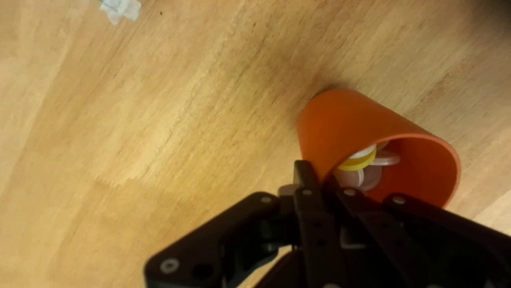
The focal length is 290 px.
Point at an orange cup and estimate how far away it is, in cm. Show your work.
Pixel: (345, 122)
Endpoints: (299, 115), (449, 198)
Size in pixels = sqrt((449 - 299)**2 + (198 - 115)**2) = 171 px
Real size ~ 10.5 cm
Depth = focal length * real size / size in pixels = 290 * 10.5 / 171 = 17.8 cm
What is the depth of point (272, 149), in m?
0.247
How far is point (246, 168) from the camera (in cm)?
25.3
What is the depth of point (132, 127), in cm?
22.7
